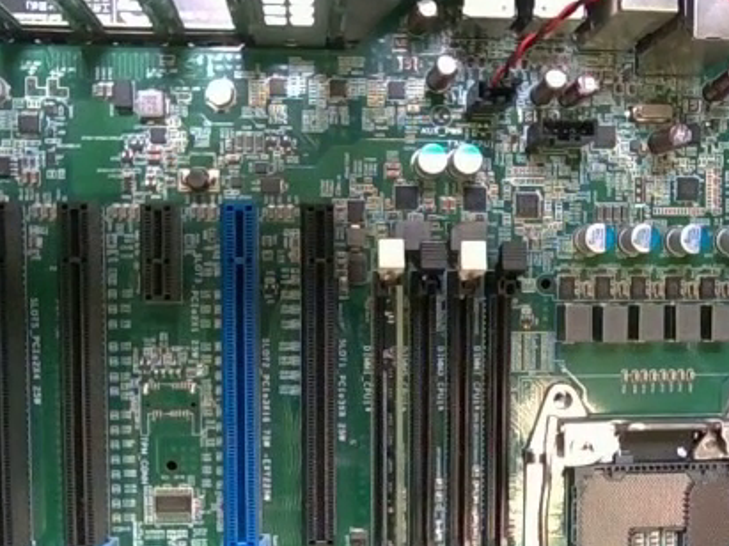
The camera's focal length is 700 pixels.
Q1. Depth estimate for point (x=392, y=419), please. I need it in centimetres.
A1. 19.0

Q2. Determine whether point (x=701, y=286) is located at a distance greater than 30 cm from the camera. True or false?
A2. False.

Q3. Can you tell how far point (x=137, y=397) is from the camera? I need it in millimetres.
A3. 186

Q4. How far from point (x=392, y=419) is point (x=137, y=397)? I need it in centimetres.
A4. 6.9

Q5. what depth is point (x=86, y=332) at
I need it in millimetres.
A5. 178

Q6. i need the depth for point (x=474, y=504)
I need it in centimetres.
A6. 19.0

